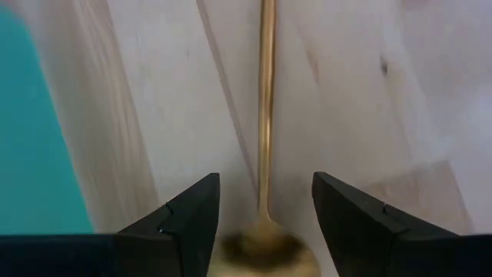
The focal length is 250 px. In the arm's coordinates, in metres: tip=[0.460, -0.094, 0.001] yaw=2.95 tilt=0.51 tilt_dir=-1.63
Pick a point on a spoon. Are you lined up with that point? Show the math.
Spoon: at (266, 115)
Where the gripper would land: (270, 184)
Offset right in the picture ≈ -0.001 m
Offset up in the picture ≈ 0.032 m
Picture right, in the arm's axes = (cos(yaw), sin(yaw)) = (cos(2.95), sin(2.95)) = (-0.982, 0.190)
Picture up, in the arm's axes = (-sin(yaw), cos(yaw)) = (-0.190, -0.982)
Move = offset right × picture right + offset up × picture up = -0.001 × (-0.982, 0.190) + 0.032 × (-0.190, -0.982) = (-0.005, -0.032) m
New position = tip + move = (0.460, -0.094) + (-0.005, -0.032) = (0.455, -0.126) m
Length of the move = √((-0.005)² + (-0.032)²) = 0.032 m
Lined up (within 0.02 m)? 0.032 ≥ 0.02, so no
